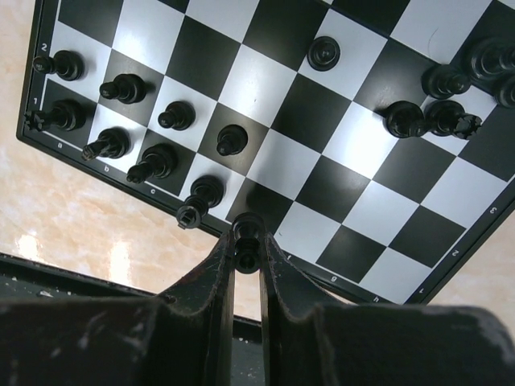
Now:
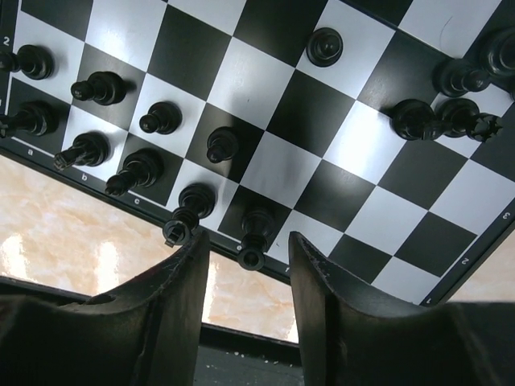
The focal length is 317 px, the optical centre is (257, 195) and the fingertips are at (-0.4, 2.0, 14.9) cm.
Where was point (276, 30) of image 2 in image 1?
[280, 39]
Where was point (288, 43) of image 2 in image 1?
[291, 49]
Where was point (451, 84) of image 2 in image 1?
[438, 88]
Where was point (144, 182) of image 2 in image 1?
[160, 173]
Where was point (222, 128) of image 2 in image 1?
[231, 125]
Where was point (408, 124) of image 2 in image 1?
[397, 122]
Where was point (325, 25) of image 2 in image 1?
[324, 34]
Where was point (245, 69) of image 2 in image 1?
[252, 72]
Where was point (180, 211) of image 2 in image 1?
[192, 199]
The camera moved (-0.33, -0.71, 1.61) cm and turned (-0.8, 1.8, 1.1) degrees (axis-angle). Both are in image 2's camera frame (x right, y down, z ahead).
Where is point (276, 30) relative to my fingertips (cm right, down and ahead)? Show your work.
Match in image 1: (280, 39)
Lens distortion: small
Corrected for the turn = (280, 39) rotated by (0.8, -1.8, -1.1) degrees = (267, 33)
Shift in x = 267 - 276 = -9 px, too small to triangulate
Depth by eye ≈ 13.7 cm
Right of the camera = (x - centre x) * depth / focal length = (276 - 257) * 13.7 / 317 = 0.8 cm
Down from the camera = (y - centre y) * depth / focal length = (30 - 195) * 13.7 / 317 = -7.1 cm
Offset = (right, down, depth) - fingertips = (0.8, -7.1, 13.7) - (-0.4, 2.0, 14.9) = (1.2, -9.1, -1.2) cm
Between the fingers? no
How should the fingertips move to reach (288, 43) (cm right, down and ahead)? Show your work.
Match in image 1: (291, 49)
Lens distortion: small
Corrected for the turn = (291, 49) rotated by (0.8, -1.8, -1.1) degrees = (278, 43)
Shift in x = 278 - 288 = -10 px
Pixels from centre = 278 - 257 = 21 px
Depth = (focal length * move right - pixels from centre * move ahead) / shift = (317 * (-0.33) - 21 * 1.61) / (-10) = (-104.61 - 33.81) / (-10) = -138.42 / (-10) = 13.8 cm
Right of the camera = (x - centre x) * depth / focal length = (288 - 257) * 13.8 / 317 = 1.3 cm
Down from the camera = (y - centre y) * depth / focal length = (43 - 195) * 13.8 / 317 = -6.6 cm
Offset = (right, down, depth) - fingertips = (1.3, -6.6, 13.8) - (-0.4, 2.0, 14.9) = (1.7, -8.6, -1.1) cm
Between the fingers? no
